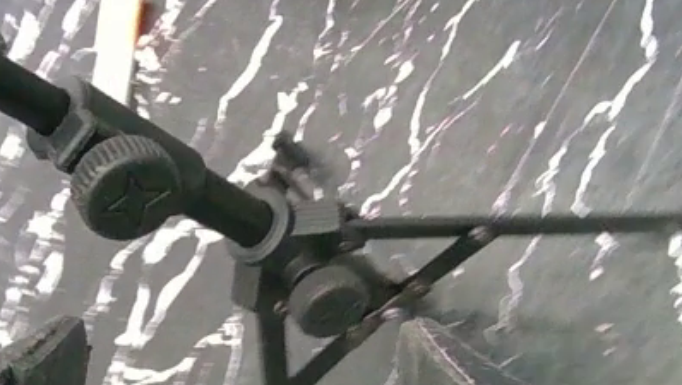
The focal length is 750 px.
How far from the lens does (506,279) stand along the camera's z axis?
25.9cm

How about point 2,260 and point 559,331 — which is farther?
point 2,260

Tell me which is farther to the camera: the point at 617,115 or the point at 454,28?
the point at 454,28

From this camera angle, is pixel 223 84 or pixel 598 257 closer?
pixel 598 257

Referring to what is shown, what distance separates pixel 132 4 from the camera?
1.473 ft

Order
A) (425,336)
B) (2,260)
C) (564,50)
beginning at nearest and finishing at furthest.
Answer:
(425,336) → (564,50) → (2,260)

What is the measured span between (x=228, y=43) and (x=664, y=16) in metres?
0.214

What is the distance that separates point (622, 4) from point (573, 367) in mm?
131

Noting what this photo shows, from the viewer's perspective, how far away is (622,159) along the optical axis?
0.831ft

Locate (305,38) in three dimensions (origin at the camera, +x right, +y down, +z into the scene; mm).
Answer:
(-18, -74, 364)

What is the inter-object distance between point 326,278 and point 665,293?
0.105 meters

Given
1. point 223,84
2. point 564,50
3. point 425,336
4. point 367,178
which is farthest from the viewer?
point 223,84

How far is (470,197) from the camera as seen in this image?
0.279m

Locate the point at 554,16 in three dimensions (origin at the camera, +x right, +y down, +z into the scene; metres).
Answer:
(0.079, -0.065, 0.290)

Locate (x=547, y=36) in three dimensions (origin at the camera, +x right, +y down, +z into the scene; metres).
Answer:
(0.076, -0.057, 0.289)

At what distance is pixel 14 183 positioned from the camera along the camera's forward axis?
0.470 meters

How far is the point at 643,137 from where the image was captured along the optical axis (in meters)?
0.253

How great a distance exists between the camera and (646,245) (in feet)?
0.781

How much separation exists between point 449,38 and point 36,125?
20.2cm

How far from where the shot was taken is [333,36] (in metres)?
0.353

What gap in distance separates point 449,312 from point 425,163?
6.2cm

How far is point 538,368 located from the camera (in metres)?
0.241

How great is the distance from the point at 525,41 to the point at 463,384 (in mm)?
214
